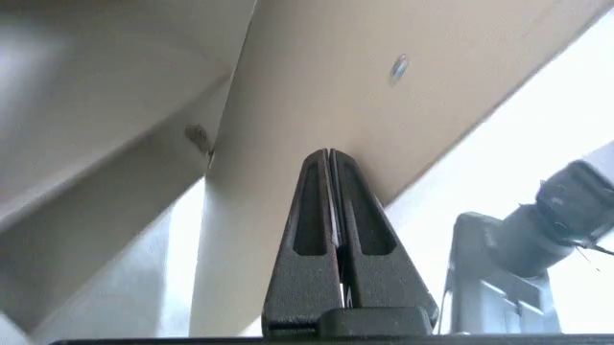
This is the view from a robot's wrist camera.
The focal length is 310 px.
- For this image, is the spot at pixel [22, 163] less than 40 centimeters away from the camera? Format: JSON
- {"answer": true}
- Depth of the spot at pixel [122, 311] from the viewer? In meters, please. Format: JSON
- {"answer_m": 0.581}
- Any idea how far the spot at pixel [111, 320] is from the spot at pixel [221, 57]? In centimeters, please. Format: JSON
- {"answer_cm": 50.7}
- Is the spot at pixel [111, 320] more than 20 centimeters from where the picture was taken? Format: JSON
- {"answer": true}
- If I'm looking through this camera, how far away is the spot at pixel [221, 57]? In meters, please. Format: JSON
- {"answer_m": 0.471}
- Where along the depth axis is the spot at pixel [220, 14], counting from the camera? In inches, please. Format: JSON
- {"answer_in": 16.7}
